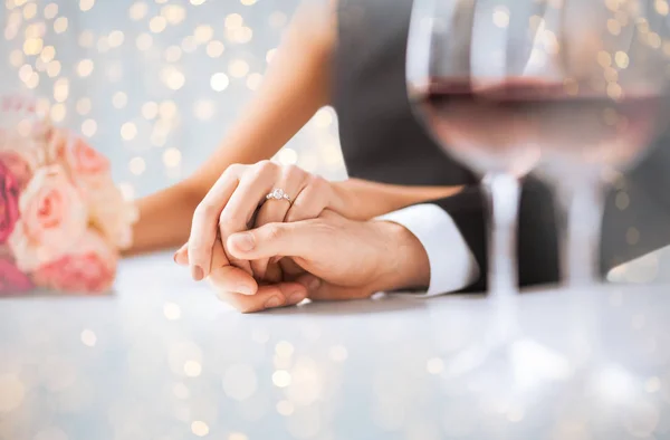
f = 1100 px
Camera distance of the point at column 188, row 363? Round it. 60 cm
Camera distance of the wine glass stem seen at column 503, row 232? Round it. 70 cm
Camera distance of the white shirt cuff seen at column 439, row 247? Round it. 71 cm
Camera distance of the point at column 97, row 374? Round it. 61 cm
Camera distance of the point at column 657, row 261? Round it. 74 cm
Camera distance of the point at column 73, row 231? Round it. 76 cm
